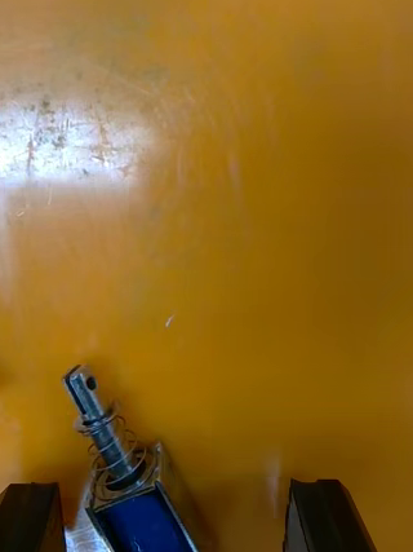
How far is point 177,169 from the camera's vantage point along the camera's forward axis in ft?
0.297

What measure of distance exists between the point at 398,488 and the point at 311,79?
83 millimetres

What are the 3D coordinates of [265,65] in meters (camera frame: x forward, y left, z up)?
(0.087, -0.010, 0.037)

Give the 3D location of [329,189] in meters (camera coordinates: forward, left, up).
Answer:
(0.093, -0.022, 0.016)

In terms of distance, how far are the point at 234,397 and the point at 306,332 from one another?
0.019m

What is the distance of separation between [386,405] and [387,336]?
1.4 centimetres

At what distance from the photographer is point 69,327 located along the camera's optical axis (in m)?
0.096

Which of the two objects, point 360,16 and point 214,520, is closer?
point 360,16

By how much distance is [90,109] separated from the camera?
3.44 inches

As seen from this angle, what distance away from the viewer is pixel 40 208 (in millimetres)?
91

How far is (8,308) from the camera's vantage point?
0.310 feet

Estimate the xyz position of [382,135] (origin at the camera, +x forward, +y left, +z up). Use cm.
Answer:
(9.1, -3.1, 2.5)

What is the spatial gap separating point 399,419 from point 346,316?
25 mm

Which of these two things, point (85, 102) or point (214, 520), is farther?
point (214, 520)

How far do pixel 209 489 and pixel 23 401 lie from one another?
42 millimetres

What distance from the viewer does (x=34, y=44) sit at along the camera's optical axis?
0.084 m

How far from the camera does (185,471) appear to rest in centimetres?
10.5

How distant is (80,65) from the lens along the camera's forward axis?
8.5 cm

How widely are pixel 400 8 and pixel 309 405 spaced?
74 millimetres

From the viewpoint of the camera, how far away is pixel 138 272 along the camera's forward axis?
94 mm

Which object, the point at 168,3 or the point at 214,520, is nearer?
the point at 168,3
